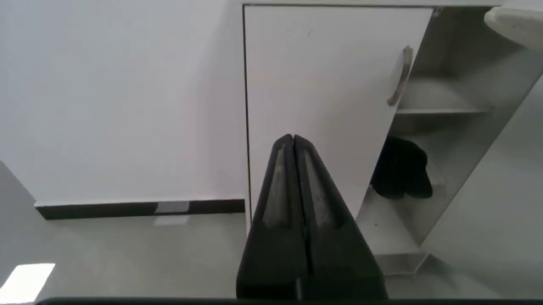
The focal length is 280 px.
<question>Along the optical axis, what's the offset from the spot at (x=159, y=56) to the spot at (x=25, y=199)?</question>
<answer>342 millimetres</answer>
<question>What is the distance between the camera and the spot at (x=377, y=197)?</question>
<answer>809 millimetres</answer>
<question>Tell me the distance from the viewpoint to the spot at (x=269, y=35).</question>
<answer>331 millimetres</answer>
<question>Give me the range from the camera to the spot at (x=410, y=213).</question>
<answer>748 millimetres</answer>
<question>How far is the spot at (x=269, y=35) located from the spot at (x=159, y=56)?</question>
<answer>328 millimetres</answer>
<question>how far between the spot at (x=25, y=199) and the spot at (x=410, y=213)</question>
<answer>1201 millimetres</answer>
<question>Depth to the spot at (x=476, y=193), please.</question>
<answer>544 millimetres</answer>
<question>Give me the range from the camera to the spot at (x=525, y=198).</question>
<answer>497 millimetres</answer>
